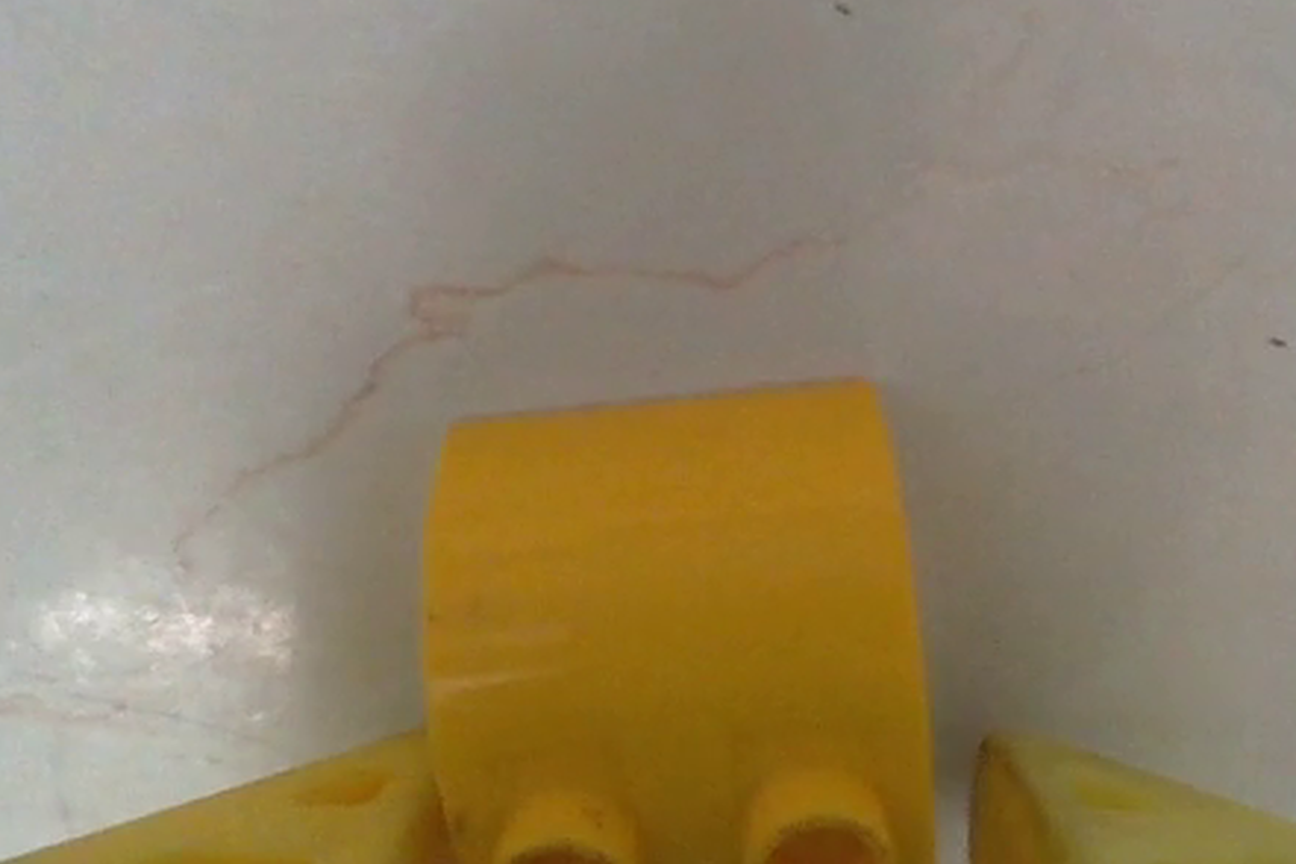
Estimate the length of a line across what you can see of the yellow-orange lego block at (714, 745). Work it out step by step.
Actual span ≈ 3.1 cm
Edge pixels: (436, 767), (928, 729)
Apparent span = √((928 − 436)² + (767 − 729)²) = 493 px
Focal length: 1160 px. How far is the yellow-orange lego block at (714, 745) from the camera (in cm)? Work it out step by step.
Depth = focal length × actual span / apparent span = 1160 × 3.1 / 493 = 7.3 cm
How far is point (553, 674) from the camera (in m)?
0.072
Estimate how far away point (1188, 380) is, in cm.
8.6
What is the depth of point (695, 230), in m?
0.082
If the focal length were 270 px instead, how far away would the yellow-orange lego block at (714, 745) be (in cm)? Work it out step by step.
Depth = focal length × actual span / apparent span = 270 × 3.1 / 493 = 1.7 cm
